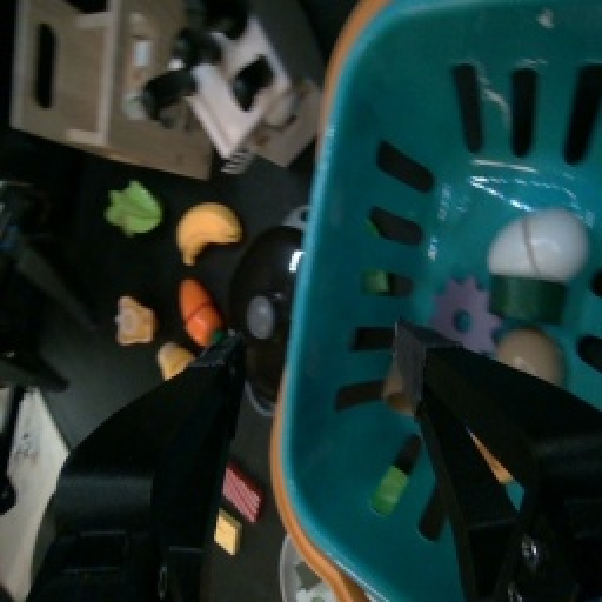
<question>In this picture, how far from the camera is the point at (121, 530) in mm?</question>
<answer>70</answer>
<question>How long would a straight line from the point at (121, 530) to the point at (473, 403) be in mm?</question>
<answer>81</answer>
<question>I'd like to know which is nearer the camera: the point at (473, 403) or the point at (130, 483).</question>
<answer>point at (130, 483)</answer>
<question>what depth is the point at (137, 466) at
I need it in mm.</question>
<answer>72</answer>
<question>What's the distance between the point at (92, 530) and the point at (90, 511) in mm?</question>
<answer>3</answer>
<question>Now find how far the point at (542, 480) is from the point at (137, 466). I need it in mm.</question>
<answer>78</answer>
